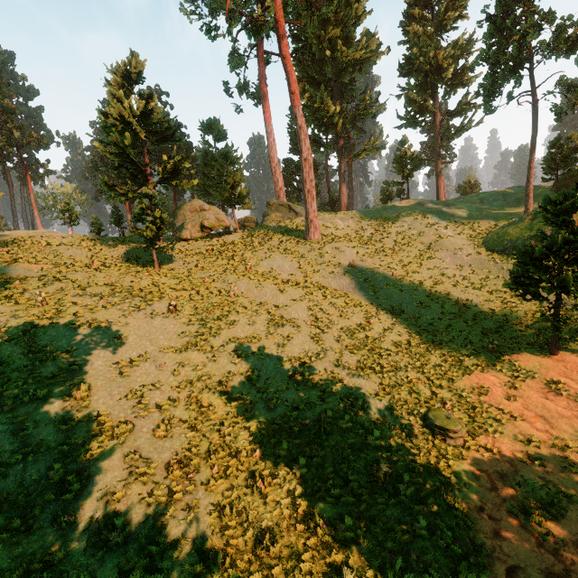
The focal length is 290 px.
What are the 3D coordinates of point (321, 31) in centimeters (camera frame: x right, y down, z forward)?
(474, -3811, 4272)

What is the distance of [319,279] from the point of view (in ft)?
76.1

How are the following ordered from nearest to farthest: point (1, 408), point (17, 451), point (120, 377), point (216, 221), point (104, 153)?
point (17, 451), point (1, 408), point (120, 377), point (104, 153), point (216, 221)

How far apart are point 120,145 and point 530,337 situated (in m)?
33.7

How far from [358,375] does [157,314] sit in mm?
11375

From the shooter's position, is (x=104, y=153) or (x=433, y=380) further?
(x=104, y=153)

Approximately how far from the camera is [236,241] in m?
30.2

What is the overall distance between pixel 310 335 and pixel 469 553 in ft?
34.6

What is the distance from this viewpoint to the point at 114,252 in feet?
83.5

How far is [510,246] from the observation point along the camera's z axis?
81.5ft

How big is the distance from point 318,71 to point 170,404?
5310 centimetres

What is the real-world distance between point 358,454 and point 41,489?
9990mm

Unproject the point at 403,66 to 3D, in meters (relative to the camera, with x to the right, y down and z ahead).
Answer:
(17.65, -34.40, 44.66)

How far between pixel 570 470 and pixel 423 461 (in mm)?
4845

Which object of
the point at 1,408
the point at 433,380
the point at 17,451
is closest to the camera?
the point at 17,451

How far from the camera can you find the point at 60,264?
20.2 metres

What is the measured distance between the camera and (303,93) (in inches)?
1801

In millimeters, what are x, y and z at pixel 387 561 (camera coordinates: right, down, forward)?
(2560, 7048, 7480)

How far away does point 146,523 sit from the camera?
7887mm

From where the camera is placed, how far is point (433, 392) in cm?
1408

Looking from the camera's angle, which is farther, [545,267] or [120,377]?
[545,267]

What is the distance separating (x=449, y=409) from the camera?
43.3 ft

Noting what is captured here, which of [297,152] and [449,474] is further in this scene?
[297,152]
